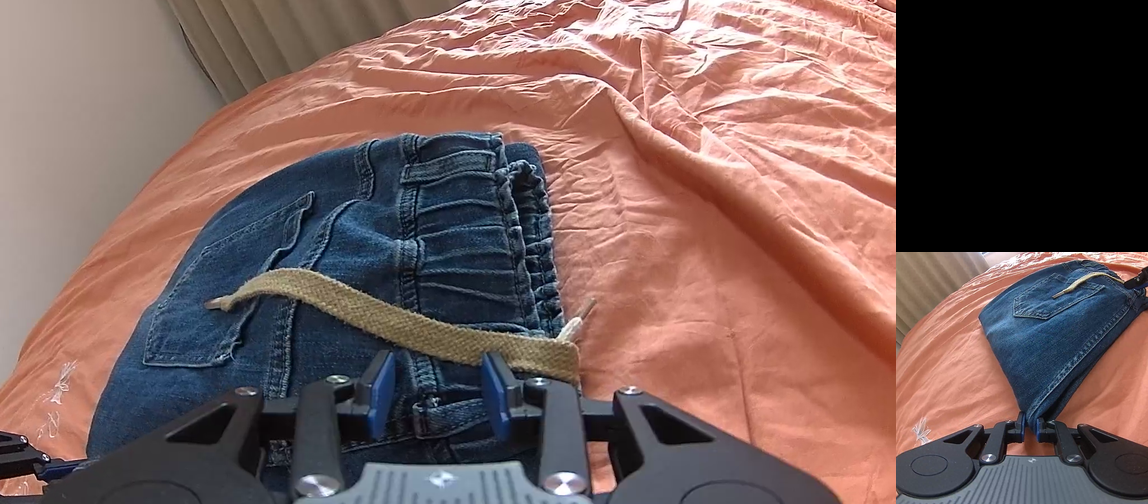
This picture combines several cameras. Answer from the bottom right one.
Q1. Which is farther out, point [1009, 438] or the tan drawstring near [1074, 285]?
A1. tan drawstring near [1074, 285]

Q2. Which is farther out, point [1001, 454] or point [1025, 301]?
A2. point [1025, 301]

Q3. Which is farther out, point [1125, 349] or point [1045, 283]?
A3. point [1045, 283]

